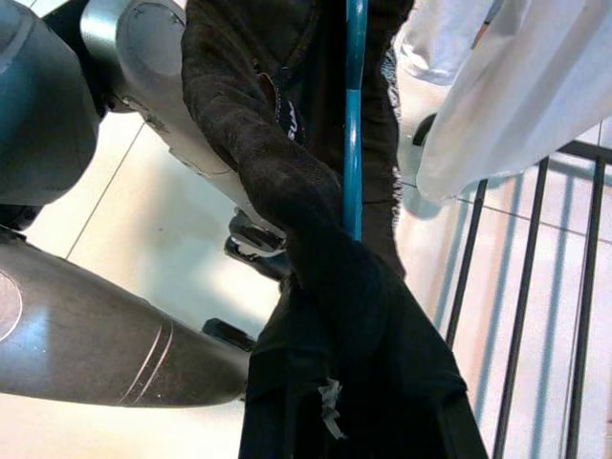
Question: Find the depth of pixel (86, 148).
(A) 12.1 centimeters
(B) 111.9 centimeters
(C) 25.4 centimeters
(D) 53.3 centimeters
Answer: C

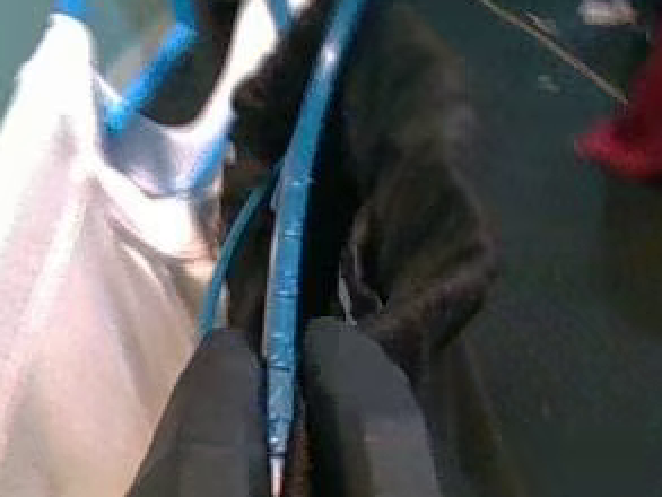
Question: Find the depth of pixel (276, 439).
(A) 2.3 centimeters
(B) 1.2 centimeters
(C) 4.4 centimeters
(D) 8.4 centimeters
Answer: D

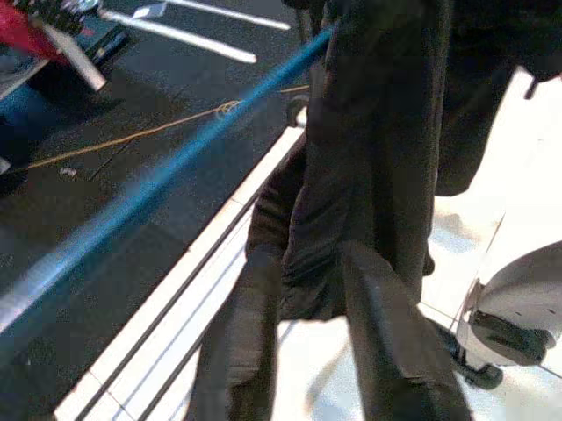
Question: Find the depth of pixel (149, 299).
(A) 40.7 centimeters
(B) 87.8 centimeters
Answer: B

